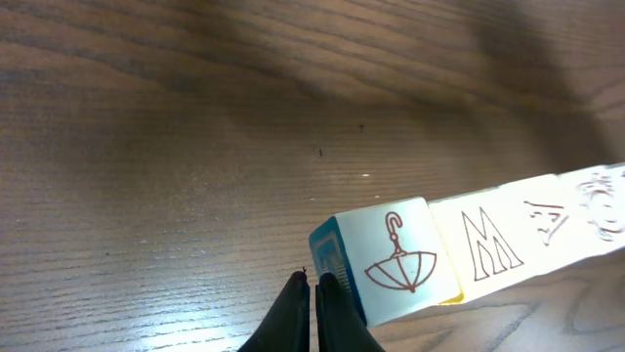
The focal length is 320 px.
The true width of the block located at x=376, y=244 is 3.3 cm.
